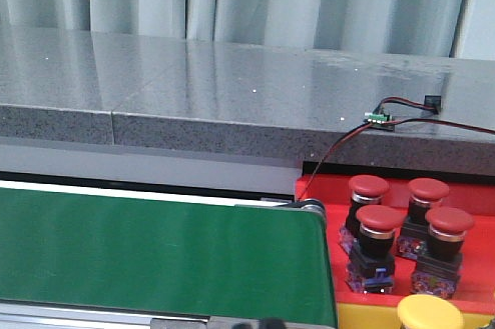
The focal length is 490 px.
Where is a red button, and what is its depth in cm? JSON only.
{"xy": [378, 217], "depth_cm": 39.7}
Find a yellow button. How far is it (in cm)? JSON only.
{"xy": [429, 316], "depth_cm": 29.0}
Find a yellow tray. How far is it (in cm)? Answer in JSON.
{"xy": [369, 327], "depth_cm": 37.6}
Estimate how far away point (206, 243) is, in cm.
36.7
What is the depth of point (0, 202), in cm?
40.5
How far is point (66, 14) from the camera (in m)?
1.14
